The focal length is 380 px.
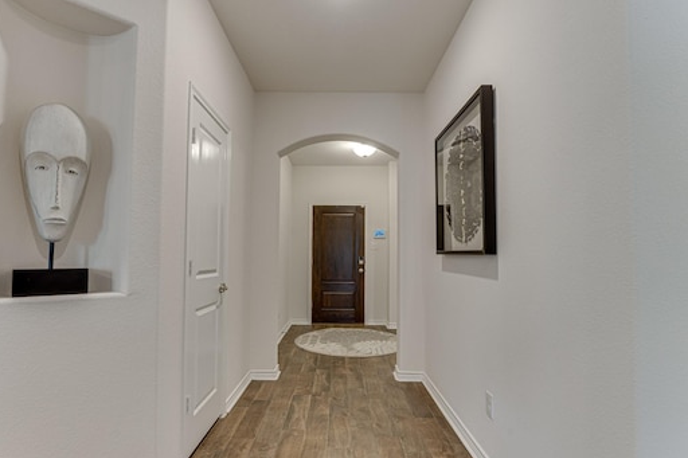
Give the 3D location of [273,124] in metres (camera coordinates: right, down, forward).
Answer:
(-0.68, -1.00, 3.71)

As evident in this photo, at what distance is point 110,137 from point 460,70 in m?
2.13

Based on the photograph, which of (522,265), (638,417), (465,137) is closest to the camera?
(638,417)

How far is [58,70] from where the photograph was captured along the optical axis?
5.58 feet

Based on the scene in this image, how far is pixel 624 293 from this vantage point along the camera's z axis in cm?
108

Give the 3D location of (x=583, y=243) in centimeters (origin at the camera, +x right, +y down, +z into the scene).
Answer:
(78, 5, 126)

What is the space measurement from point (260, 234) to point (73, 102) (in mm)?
2026

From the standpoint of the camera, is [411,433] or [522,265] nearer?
[522,265]

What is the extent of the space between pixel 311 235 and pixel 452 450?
476 cm

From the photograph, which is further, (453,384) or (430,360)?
(430,360)

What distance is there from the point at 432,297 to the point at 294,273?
3780 millimetres

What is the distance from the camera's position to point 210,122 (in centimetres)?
253

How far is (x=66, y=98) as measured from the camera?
5.64 feet

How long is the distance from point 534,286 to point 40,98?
223 cm

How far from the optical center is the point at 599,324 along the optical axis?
1.17m

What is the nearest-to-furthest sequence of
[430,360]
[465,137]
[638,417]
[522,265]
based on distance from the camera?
[638,417] < [522,265] < [465,137] < [430,360]

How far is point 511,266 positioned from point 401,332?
6.48ft

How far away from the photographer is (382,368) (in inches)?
156

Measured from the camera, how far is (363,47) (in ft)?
9.66

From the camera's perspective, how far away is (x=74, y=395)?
4.82ft

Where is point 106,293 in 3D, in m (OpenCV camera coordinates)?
(-1.01, 0.28, 1.61)

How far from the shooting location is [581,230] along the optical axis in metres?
1.28

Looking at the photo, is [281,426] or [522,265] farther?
[281,426]
